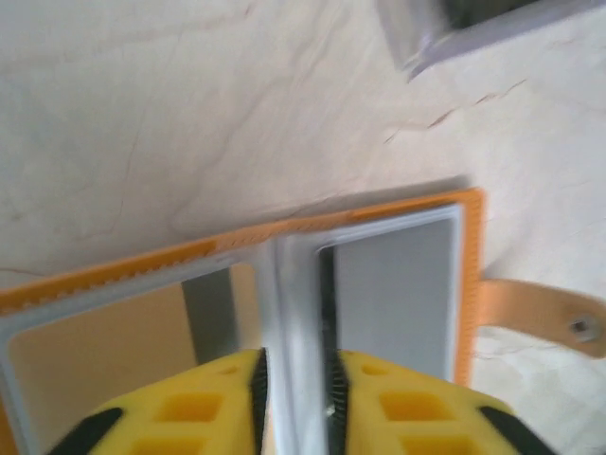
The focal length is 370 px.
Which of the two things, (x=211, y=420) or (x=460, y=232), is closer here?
(x=211, y=420)

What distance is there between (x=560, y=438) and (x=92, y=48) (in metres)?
0.301

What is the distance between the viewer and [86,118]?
0.275 feet

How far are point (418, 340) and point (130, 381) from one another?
94 millimetres

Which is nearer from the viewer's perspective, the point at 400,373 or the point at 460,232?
the point at 400,373

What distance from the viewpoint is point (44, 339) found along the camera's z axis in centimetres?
8.1

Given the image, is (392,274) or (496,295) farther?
(496,295)

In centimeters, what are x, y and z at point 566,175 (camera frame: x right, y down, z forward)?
(12.2, -2.4, 16.7)

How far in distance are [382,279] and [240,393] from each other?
6.5cm

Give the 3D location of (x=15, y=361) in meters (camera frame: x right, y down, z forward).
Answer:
(-0.061, 0.029, 0.080)

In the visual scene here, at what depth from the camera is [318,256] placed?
107 mm

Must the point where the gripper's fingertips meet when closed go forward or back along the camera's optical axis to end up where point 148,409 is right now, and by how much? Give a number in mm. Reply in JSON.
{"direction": "back", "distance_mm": 30}

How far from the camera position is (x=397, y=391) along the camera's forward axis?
0.069 m

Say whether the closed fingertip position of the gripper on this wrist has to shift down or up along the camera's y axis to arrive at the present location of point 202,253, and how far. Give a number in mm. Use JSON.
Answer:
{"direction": "up", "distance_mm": 29}

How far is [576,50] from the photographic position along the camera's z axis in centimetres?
15.1

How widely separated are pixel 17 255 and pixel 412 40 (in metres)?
0.124

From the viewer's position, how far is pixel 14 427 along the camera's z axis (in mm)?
83

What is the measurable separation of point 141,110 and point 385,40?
0.074 meters

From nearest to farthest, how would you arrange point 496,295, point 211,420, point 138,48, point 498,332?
point 211,420 → point 138,48 → point 496,295 → point 498,332

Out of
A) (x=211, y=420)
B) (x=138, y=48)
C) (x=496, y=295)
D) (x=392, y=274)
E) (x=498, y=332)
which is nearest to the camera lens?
(x=211, y=420)

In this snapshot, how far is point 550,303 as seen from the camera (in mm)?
132

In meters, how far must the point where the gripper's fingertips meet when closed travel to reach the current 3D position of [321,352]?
0.021

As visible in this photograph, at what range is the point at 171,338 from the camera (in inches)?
3.57

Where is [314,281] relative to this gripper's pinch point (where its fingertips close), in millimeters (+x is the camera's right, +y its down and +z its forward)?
(4, -20, 15)

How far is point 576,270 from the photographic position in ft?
0.620

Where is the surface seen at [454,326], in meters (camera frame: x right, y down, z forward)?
(0.061, 0.038, 0.143)

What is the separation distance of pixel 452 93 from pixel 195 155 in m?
0.090
